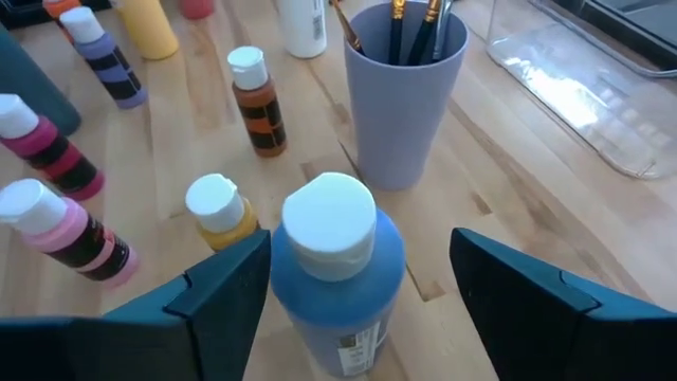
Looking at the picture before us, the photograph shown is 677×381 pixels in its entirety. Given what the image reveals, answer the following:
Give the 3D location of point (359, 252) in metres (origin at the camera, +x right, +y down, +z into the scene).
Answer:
(0.006, 0.016, 0.086)

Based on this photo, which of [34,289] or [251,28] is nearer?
[34,289]

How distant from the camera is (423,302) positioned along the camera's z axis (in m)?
0.241

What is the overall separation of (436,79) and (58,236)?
9.54 inches

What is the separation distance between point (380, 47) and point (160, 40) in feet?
1.029

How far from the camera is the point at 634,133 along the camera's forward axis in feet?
1.048

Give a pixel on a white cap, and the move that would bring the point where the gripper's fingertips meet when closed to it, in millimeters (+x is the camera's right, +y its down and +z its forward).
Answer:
(336,277), offset (-10, 7, -13)

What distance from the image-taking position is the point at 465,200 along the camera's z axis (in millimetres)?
288

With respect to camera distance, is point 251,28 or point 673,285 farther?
point 251,28

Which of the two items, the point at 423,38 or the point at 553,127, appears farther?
the point at 553,127

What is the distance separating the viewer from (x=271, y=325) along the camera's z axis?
23.8cm

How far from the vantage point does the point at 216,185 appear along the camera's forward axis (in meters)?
0.183

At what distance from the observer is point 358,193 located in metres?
0.086

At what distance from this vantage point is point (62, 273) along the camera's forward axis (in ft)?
0.879

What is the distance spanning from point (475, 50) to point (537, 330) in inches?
16.12

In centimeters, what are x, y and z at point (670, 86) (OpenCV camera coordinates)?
(34.7, -10.5, 35.2)

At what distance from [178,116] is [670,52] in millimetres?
527

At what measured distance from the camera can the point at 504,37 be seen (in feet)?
1.372
